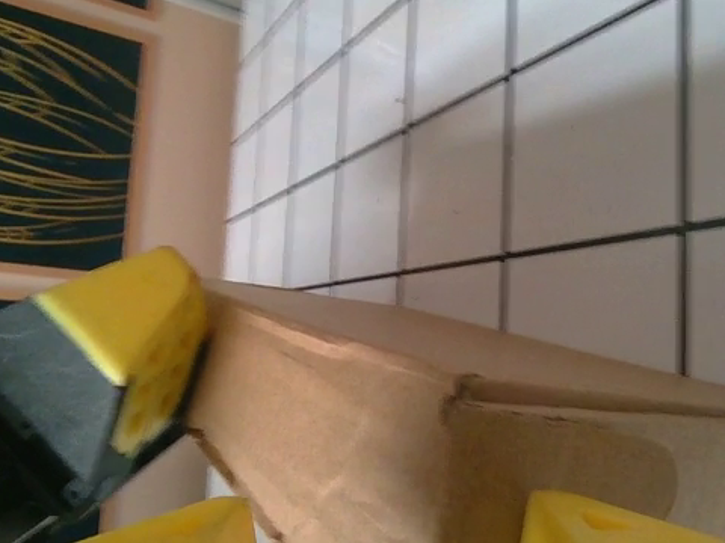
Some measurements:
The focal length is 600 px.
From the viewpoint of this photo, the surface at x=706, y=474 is 0.116 metres away.
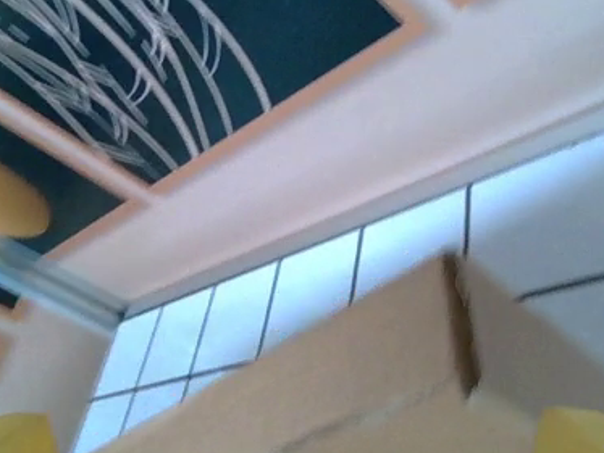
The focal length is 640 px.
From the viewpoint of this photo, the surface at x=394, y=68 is 0.428 metres away.
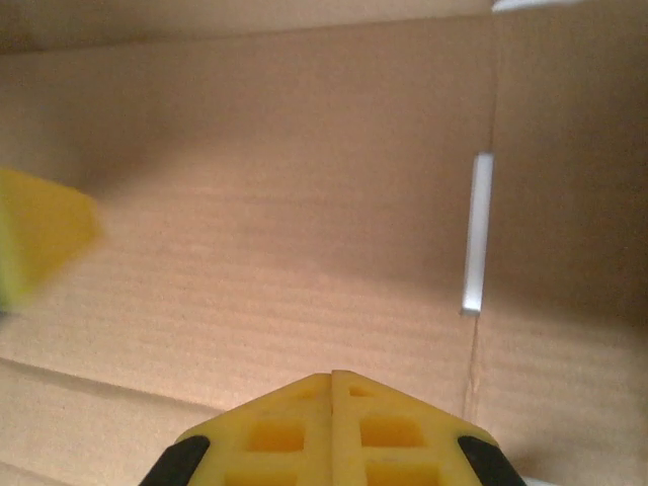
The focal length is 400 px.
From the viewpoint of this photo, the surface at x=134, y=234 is 0.186 metres away.
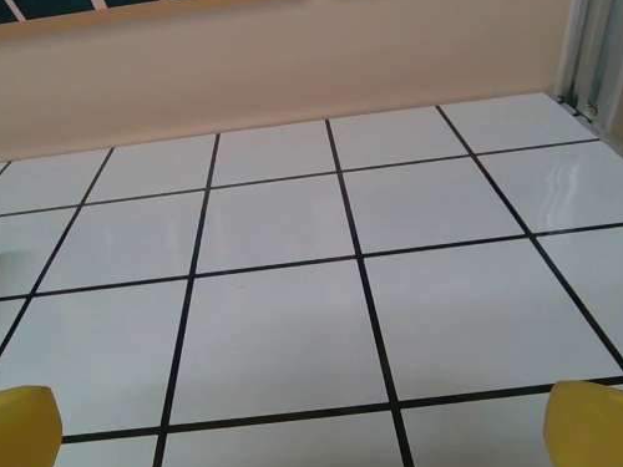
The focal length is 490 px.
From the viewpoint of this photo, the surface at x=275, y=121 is 0.480 metres away.
